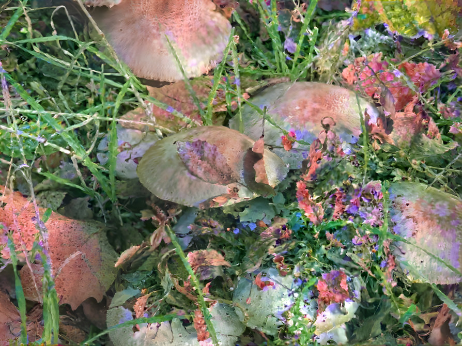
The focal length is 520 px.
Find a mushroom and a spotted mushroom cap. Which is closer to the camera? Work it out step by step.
Mushroom: at (304, 115), depth ≈ 32.1 cm
Spotted mushroom cap: at (209, 167), depth ≈ 29.0 cm
Compare the depths: 29.0 < 32.1
Closer: spotted mushroom cap
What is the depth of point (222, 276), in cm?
30.9
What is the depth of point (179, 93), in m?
0.343
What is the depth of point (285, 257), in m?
0.298
